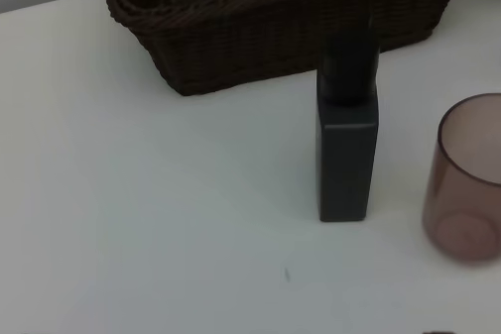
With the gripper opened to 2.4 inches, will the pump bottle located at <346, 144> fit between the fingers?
Yes.
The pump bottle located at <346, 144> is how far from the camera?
362 millimetres.
